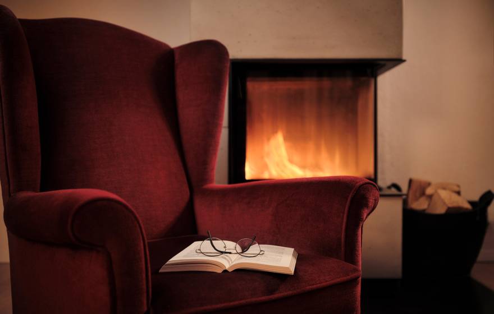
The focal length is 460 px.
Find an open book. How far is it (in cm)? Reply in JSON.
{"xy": [233, 260], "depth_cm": 81.9}
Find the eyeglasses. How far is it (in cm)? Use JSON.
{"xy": [222, 249], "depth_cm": 87.5}
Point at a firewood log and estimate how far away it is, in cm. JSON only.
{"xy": [447, 202], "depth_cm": 167.6}
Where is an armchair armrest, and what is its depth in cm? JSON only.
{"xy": [292, 213], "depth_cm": 97.0}
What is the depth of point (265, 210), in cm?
100.0
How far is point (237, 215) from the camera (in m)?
1.040
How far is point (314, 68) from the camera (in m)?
1.723
